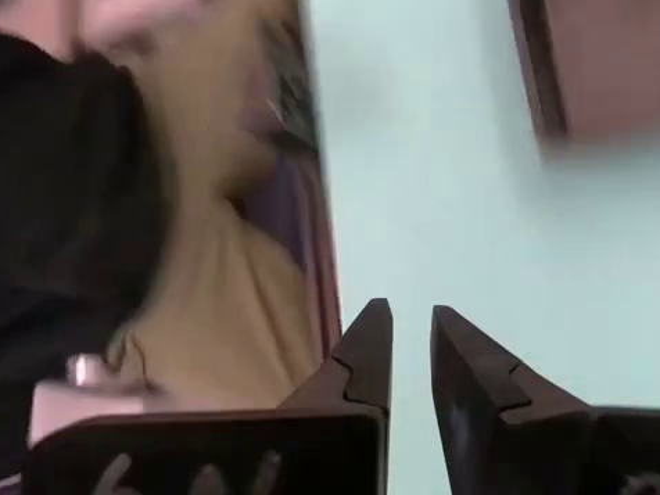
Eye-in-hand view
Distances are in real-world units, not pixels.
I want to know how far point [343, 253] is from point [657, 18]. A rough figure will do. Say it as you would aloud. Eight inches.
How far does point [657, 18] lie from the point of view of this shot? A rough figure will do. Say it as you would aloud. Eight inches.
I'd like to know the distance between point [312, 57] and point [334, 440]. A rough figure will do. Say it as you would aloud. Thirteen inches.
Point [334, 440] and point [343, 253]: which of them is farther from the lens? Point [343, 253].
